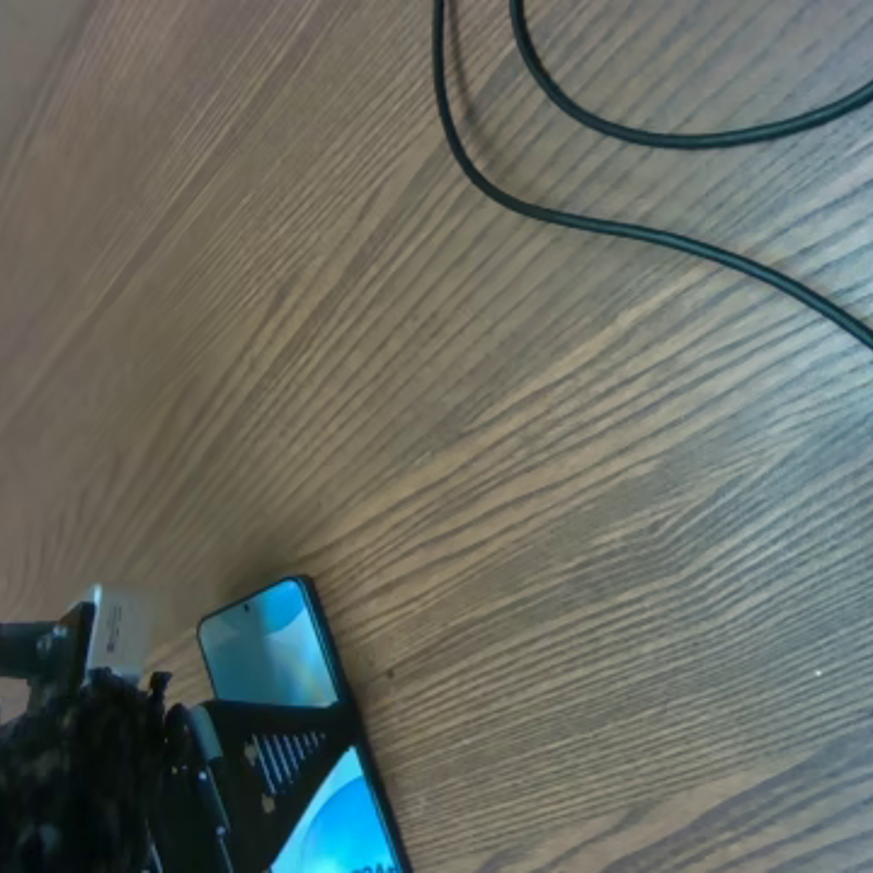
- left or right to line up w/ the phone at (263,641)? Reply in plain English.
- To line up with the phone at (263,641), the gripper must shift left.
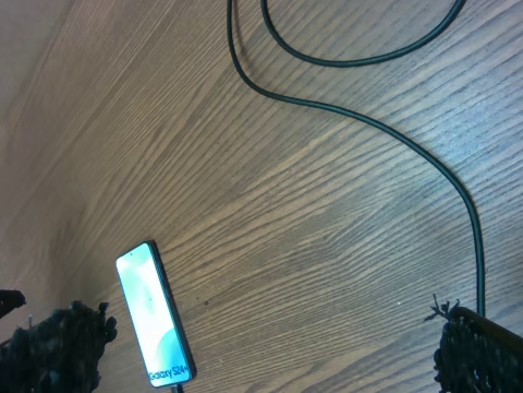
- left or right to line up w/ the charger at (367,120)? Reply in plain English.
- To line up with the charger at (367,120), the gripper must shift right.
